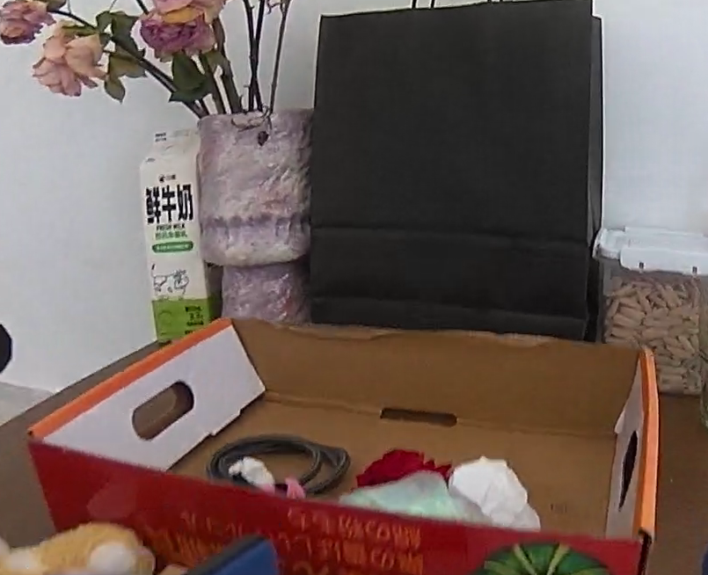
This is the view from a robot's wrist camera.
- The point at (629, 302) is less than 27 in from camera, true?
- Yes
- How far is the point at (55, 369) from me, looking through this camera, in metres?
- Maybe 1.007 m.
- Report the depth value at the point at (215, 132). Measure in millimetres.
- Maybe 615 mm.
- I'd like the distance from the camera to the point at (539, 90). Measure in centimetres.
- It's 48.8 cm away.
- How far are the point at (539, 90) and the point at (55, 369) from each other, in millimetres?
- ~871 mm
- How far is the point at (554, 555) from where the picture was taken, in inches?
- 8.7 in.
